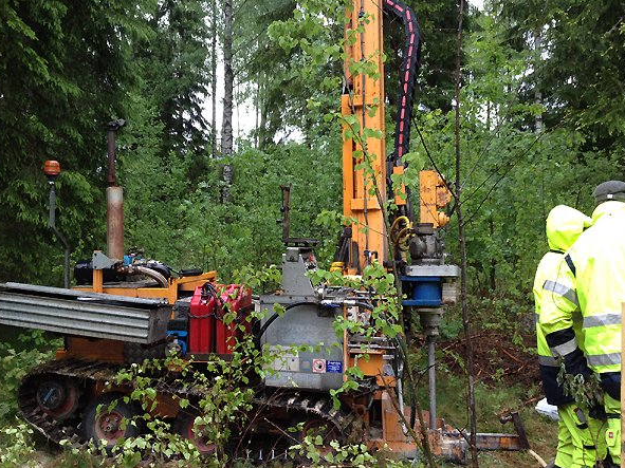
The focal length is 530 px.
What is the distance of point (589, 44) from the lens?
8.89 meters

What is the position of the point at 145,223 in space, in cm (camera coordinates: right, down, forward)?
(-357, -23, 1127)

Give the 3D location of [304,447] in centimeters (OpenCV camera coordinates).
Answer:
(-6, 156, 387)

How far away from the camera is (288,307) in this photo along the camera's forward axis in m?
4.85

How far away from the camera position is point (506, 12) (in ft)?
33.1

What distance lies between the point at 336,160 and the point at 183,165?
16.6 feet

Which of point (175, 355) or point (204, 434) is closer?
point (175, 355)

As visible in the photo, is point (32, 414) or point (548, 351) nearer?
point (548, 351)

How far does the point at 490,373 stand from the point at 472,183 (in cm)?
360

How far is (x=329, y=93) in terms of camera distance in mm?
11343

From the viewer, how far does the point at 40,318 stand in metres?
5.33

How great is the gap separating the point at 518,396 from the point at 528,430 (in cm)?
100

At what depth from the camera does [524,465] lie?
5.39 metres

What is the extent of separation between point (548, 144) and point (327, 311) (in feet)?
23.9

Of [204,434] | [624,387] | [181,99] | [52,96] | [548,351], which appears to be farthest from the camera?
[181,99]

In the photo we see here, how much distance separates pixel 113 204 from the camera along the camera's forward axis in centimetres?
603

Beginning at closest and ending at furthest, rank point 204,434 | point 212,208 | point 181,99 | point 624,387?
point 624,387 → point 204,434 → point 212,208 → point 181,99

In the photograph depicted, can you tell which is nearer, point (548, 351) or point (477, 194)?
point (548, 351)

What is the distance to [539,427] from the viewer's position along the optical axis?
6.46m

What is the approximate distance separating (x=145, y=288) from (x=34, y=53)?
4.28m

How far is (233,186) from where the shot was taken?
10666 millimetres

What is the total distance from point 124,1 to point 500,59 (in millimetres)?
6818

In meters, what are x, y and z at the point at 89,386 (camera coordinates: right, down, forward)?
(-2.51, 1.71, 5.92)
